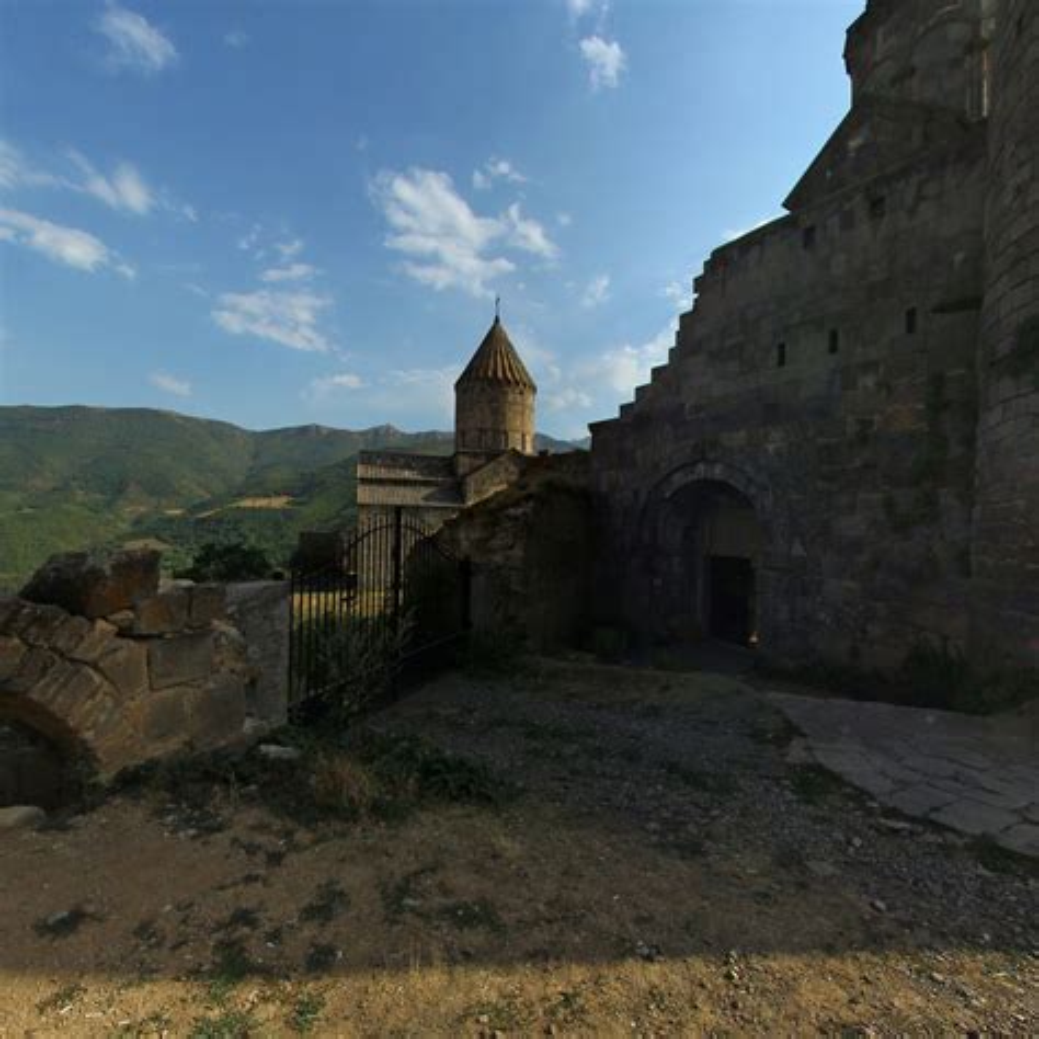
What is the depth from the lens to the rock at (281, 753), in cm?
423.4
